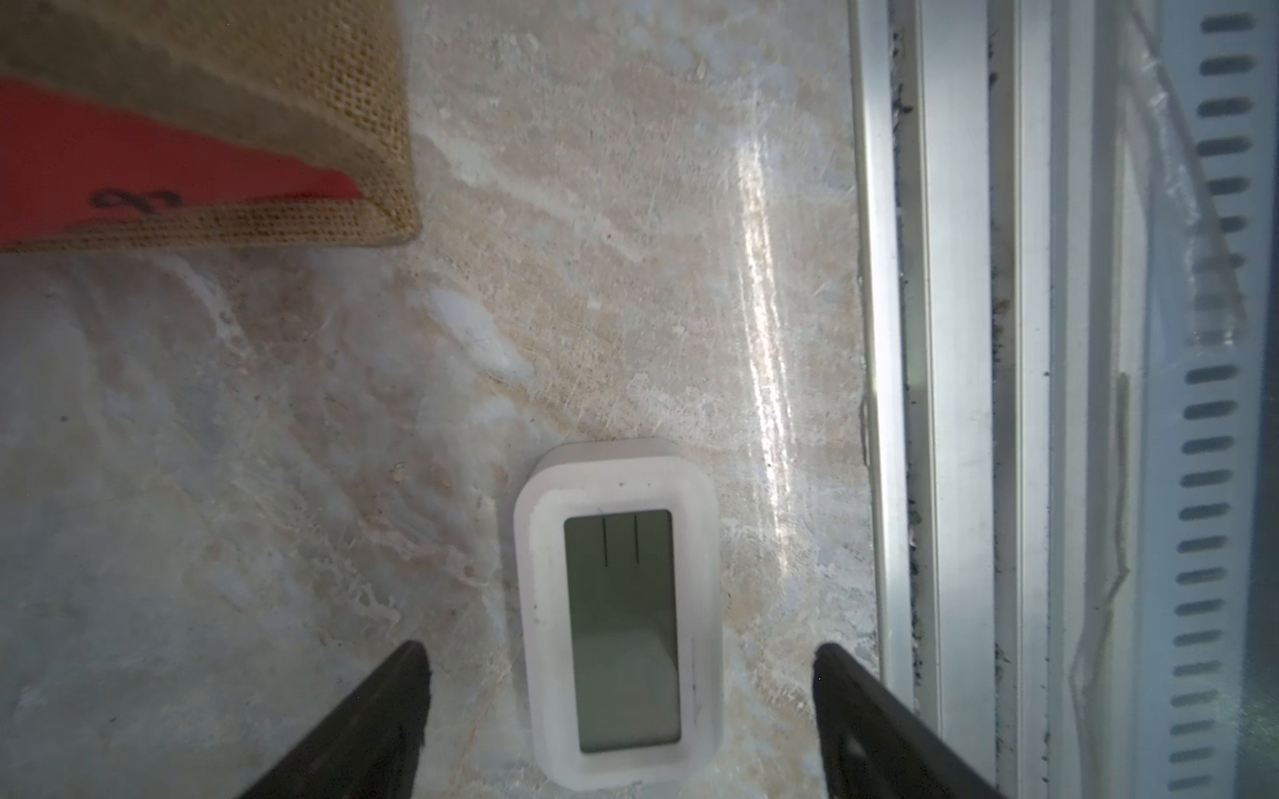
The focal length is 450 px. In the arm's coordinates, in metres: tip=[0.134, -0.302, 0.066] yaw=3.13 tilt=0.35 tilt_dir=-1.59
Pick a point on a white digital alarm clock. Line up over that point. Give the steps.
White digital alarm clock: pixel (617, 615)
Spot straight below the gripper: (631, 600)
Error right in the image ≈ -0.004 m
Error up in the image ≈ -0.004 m
Image right, in the arm's axes = (cos(yaw), sin(yaw)) = (cos(3.13), sin(3.13)) = (-1.000, 0.012)
Image up, in the arm's axes = (-sin(yaw), cos(yaw)) = (-0.012, -1.000)
Move = error right × image right + error up × image up = -0.004 × (-1.000, 0.012) + (-0.004) × (-0.012, -1.000) = (0.004, 0.004) m
Goal = tip + move = (0.134, -0.302) + (0.004, 0.004) = (0.138, -0.298) m
Distance to move = √(0.004² + 0.004²) = 0.006 m
Lined up before moving (within 0.02 m)? 0.006 < 0.02, so yes
